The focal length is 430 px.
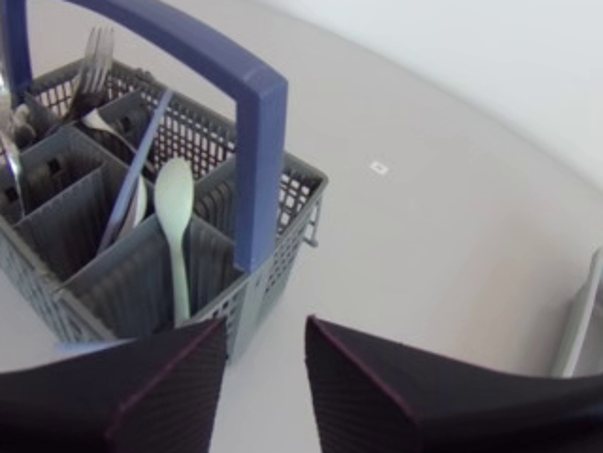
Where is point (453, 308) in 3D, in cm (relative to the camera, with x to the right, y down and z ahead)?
(13.2, 7.1, 35.2)

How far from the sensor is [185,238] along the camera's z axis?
0.709 ft

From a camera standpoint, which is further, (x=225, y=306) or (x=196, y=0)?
(x=196, y=0)

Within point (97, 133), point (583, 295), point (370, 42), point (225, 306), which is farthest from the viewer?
point (370, 42)

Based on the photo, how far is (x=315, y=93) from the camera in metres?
0.536

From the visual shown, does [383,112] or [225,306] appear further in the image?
[383,112]

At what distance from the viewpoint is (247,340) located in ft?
0.924

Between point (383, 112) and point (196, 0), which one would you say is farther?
point (196, 0)

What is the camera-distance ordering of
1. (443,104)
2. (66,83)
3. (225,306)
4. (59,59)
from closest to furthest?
(225,306)
(66,83)
(59,59)
(443,104)

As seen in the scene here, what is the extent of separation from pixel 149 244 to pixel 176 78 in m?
0.358

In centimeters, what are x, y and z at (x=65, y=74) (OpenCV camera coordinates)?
(-17.9, -11.6, 27.7)

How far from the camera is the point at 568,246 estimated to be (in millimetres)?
443

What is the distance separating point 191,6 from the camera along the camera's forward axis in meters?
0.670

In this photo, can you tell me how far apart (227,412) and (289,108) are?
1.177ft

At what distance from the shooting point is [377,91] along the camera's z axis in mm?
573

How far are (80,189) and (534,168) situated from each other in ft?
1.824

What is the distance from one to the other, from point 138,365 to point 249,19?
71.0cm

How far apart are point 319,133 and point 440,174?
147 millimetres

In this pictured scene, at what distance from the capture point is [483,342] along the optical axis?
1.095 ft

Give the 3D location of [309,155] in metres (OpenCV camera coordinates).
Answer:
(0.009, -0.074, 0.447)

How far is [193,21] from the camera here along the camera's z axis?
0.144 metres

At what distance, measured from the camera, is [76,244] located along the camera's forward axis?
231mm

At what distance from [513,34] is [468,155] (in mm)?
210
